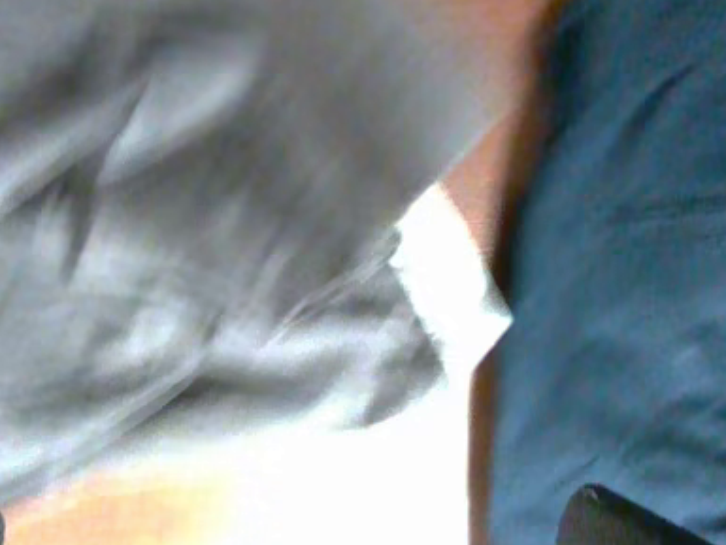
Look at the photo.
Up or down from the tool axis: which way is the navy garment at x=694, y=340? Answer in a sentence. In the gripper frame, the vertical direction toward the navy garment at x=694, y=340 is down.
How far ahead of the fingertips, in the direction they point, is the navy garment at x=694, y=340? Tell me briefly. Roughly 17.2 cm ahead of the tips.
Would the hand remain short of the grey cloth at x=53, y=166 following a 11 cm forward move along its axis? yes
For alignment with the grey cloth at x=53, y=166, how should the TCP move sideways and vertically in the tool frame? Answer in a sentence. You'd go 9.2 cm to the left and 1.3 cm up.
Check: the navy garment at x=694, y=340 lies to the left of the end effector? no
